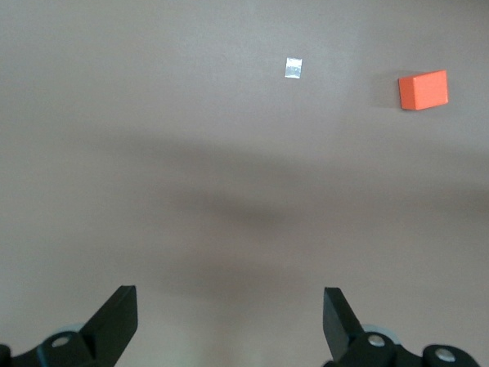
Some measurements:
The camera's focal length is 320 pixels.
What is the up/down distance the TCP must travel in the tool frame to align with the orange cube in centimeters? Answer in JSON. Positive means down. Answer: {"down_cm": -15.9}
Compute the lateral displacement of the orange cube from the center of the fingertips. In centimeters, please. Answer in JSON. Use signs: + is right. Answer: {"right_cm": 26.8}
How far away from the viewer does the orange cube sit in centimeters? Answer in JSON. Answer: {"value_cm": 47.1}
